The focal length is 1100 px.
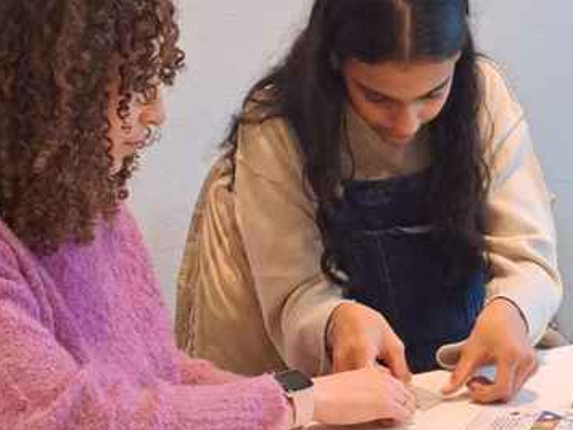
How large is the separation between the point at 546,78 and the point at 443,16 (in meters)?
1.37

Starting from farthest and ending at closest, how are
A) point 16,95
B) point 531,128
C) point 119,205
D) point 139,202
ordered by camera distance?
point 531,128 > point 139,202 > point 119,205 > point 16,95

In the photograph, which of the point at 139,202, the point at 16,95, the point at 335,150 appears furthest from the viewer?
the point at 139,202

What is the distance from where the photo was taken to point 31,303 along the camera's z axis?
1.02 m

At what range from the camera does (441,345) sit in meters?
1.65

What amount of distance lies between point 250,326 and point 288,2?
101 centimetres

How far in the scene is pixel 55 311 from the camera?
109 cm

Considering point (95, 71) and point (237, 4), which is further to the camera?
point (237, 4)

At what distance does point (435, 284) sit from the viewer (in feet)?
5.39

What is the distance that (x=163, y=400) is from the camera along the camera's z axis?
42.3 inches

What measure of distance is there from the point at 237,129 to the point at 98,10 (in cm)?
62

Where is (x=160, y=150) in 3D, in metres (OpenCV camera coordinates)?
(-0.26, -0.13, 2.32)

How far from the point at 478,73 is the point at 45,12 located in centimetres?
83

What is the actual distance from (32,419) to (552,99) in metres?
2.12

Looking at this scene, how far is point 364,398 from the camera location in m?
1.23

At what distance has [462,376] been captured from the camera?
1.34m

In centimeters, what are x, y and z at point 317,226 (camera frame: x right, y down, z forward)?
(5, 2, 158)

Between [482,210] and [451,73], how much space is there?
22 cm

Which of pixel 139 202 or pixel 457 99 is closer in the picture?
pixel 457 99

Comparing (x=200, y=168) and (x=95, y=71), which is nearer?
(x=95, y=71)

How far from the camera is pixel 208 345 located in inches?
64.8

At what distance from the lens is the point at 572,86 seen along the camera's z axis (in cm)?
283

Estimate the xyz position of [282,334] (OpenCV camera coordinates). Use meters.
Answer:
(-0.01, 0.17, 1.56)
